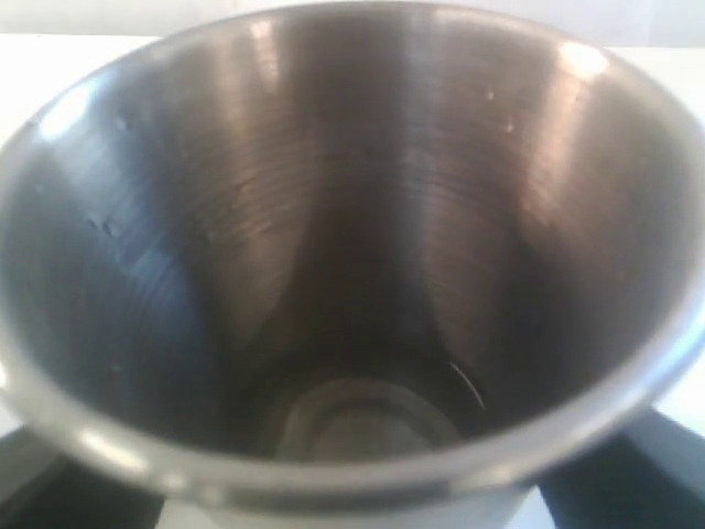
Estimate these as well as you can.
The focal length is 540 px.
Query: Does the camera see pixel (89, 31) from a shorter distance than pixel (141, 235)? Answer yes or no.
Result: No.
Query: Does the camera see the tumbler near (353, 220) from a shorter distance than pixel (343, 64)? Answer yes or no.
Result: No.
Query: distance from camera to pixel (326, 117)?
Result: 4.7 inches.
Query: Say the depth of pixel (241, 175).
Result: 4.8 inches.
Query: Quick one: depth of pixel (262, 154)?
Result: 4.7 inches.
